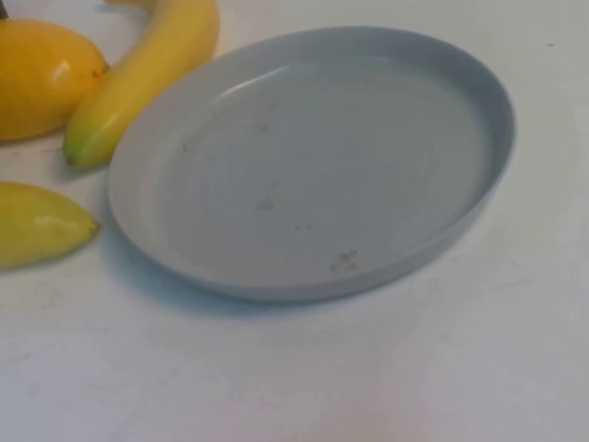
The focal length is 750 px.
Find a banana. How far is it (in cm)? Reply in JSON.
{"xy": [178, 40], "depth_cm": 42.3}
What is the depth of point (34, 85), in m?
0.39
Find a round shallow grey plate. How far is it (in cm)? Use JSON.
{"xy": [314, 164], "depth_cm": 36.2}
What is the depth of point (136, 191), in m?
0.35
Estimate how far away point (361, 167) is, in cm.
35.6
